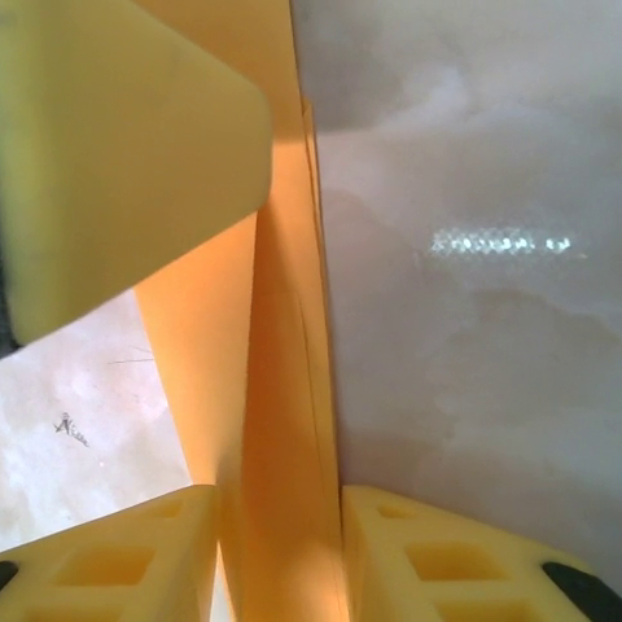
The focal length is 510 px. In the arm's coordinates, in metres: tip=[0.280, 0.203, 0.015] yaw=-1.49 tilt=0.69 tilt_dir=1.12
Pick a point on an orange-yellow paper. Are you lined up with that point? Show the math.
Orange-yellow paper: pixel (233, 314)
Where the gripper would land if lowered vertically: (286, 506)
Gap right in the image ≈ -0.011 m
Gap up in the image ≈ 0.035 m
Image right, in the arm's axes = (cos(yaw), sin(yaw)) = (cos(-1.49), sin(-1.49)) = (0.081, -0.997)
Image up, in the arm's axes = (-sin(yaw), cos(yaw)) = (0.997, 0.081)
Move = gap right × image right + gap up × image up = -0.011 × (0.081, -0.997) + 0.035 × (0.997, 0.081) = (0.034, 0.014) m
New position = tip + move = (0.280, 0.203) + (0.034, 0.014) = (0.314, 0.217) m
Distance to move = √(0.034² + 0.014²) = 0.037 m
Lined up (within 0.02 m)? 0.037 ≥ 0.02, so no
